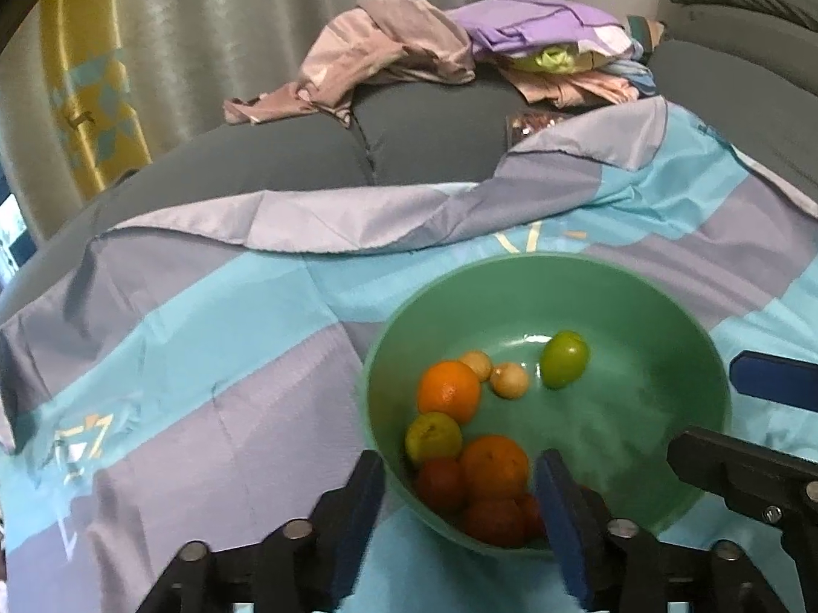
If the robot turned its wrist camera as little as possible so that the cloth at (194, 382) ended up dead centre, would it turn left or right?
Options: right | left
left
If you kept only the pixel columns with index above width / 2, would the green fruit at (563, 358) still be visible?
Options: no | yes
yes
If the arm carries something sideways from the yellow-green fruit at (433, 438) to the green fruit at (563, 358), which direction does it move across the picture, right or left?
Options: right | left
right
